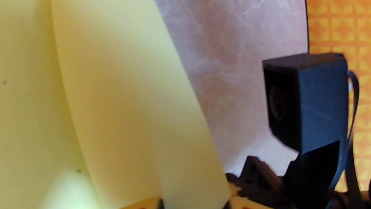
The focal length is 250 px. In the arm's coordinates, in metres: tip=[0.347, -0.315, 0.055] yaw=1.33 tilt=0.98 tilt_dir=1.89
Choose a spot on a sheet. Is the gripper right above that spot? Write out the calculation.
Sheet: pixel (118, 75)
Going straight down, the gripper lands at: (108, 169)
Gap right in the image ≈ -0.018 m, ignoring height (the point only appears right of the landing spot because of the viewpoint)
Gap up in the image ≈ 0.048 m
Image right, in the arm's axes = (cos(yaw), sin(yaw)) = (cos(1.33), sin(1.33)) = (0.238, 0.971)
Image up, in the arm's axes = (-sin(yaw), cos(yaw)) = (-0.971, 0.238)
Move = gap right × image right + gap up × image up = -0.018 × (0.238, 0.971) + 0.048 × (-0.971, 0.238) = (-0.051, -0.006) m
Goal = tip + move = (0.347, -0.315) + (-0.051, -0.006) = (0.296, -0.321) m
Length of the move = √((-0.051)² + (-0.006)²) = 0.051 m
Lined up (within 0.02 m)? 0.051 ≥ 0.02, so no
